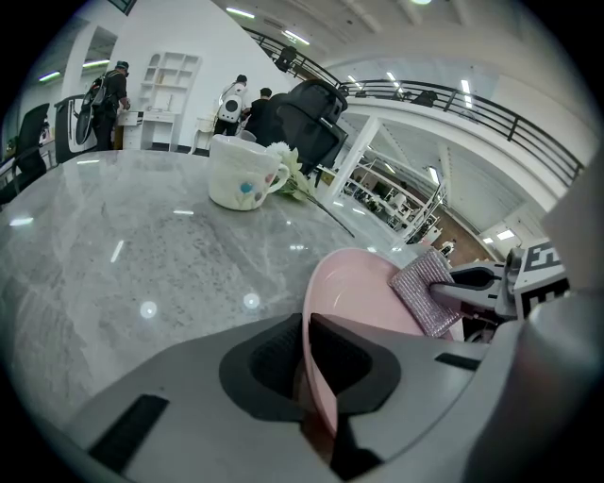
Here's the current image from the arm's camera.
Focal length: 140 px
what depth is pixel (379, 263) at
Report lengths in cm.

19.5 cm.

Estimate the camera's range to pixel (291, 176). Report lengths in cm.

29.6 cm.

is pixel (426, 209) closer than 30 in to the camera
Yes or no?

No.

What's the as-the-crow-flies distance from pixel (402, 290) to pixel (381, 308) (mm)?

56 mm.

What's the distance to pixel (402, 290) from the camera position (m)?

0.184 m.

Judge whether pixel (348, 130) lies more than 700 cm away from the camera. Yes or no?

No.

